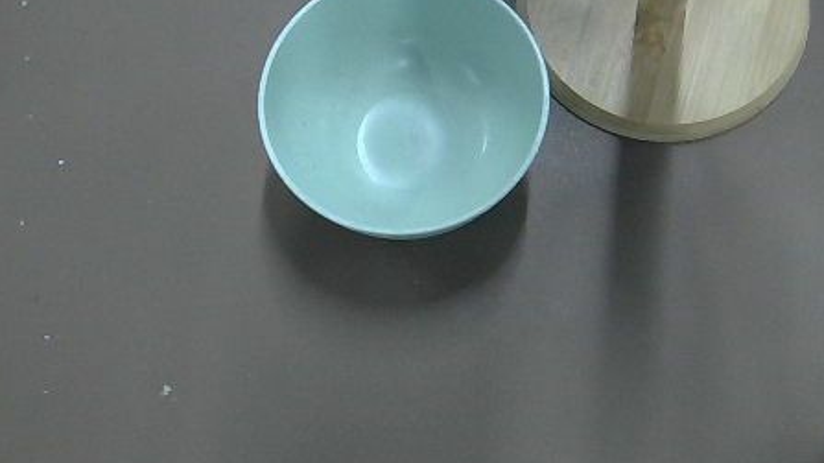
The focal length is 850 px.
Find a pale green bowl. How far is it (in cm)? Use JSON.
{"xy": [404, 89], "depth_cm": 43.6}
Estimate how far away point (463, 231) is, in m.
0.429
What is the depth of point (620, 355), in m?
0.408
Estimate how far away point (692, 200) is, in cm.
42.6
